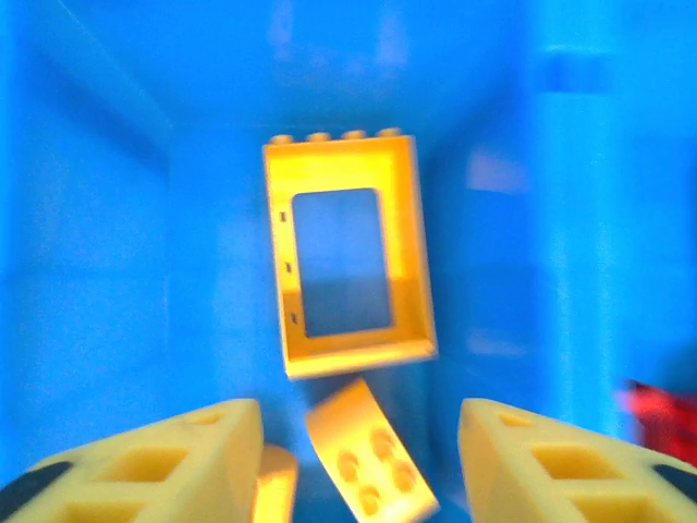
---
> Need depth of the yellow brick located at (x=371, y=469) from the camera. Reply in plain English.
It's about 6.8 inches away.
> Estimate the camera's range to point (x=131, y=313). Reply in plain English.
Estimated at 6.4 inches.
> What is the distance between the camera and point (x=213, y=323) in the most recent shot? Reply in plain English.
I'd say 8.1 inches.
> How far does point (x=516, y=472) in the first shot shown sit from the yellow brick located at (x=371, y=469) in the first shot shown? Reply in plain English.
Straight line: 4.9 inches.
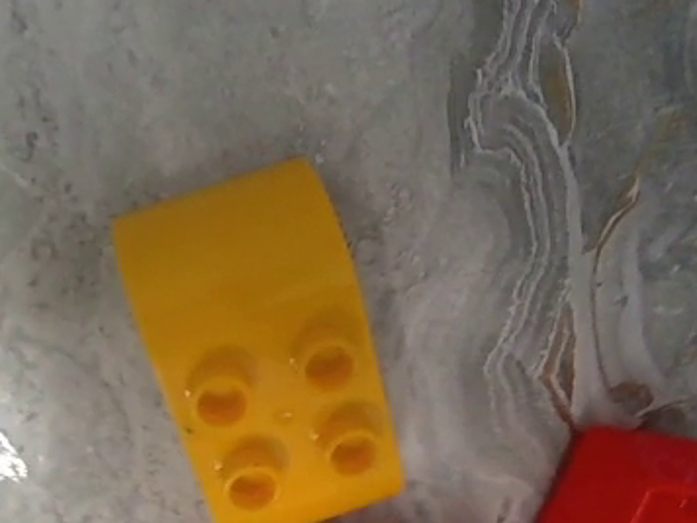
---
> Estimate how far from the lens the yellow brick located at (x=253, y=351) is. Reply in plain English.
That's 4.3 inches.
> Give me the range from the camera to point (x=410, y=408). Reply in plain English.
Around 5.6 inches.
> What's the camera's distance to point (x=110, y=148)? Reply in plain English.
Looks like 4.4 inches.
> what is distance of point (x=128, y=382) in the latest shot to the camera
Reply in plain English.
4.9 inches or so.
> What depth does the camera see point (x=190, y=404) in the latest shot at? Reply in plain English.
The depth is 4.2 inches.
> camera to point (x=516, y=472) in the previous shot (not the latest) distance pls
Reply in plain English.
Roughly 2.4 inches.
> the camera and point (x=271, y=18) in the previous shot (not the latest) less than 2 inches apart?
Nope
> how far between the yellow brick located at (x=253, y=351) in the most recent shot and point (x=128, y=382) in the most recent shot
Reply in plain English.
The distance is about 1.2 inches.
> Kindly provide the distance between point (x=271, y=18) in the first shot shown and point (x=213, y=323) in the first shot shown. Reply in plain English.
Around 5.4 inches, point to point.
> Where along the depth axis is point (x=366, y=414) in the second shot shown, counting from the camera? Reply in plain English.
Close to 4.6 inches.
